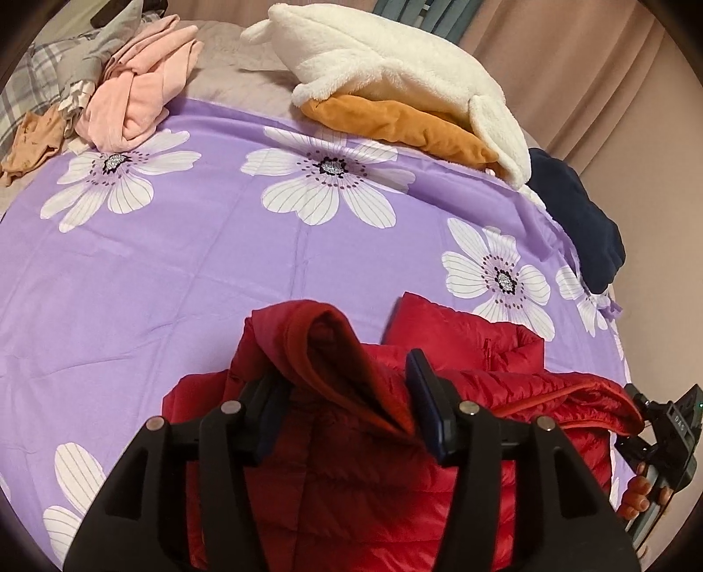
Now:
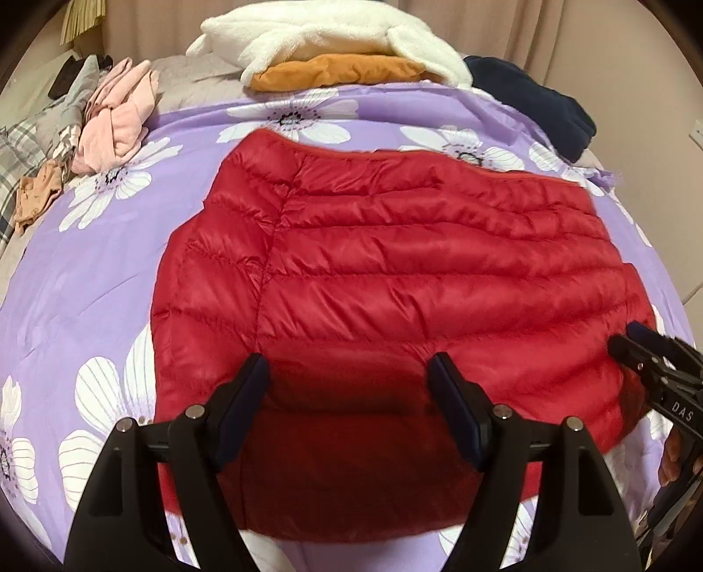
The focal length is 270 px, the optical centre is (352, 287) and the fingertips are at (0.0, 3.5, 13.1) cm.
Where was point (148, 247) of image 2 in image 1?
[137, 320]
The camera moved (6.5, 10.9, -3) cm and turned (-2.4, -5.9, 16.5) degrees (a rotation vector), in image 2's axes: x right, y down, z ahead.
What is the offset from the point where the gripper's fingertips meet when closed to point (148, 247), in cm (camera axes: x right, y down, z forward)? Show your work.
Same point in image 1: (137, 320)
Lens distortion: too large to triangulate
Depth ≈ 21.8 cm
Right of the camera ≈ -21.2 cm
Down from the camera ≈ -4.2 cm
Offset = (right, down, depth) − fingertips = (-21.2, -4.2, 21.8) − (0.0, 3.5, 13.1) = (-21.2, -7.7, 8.7) cm
Between the fingers? no
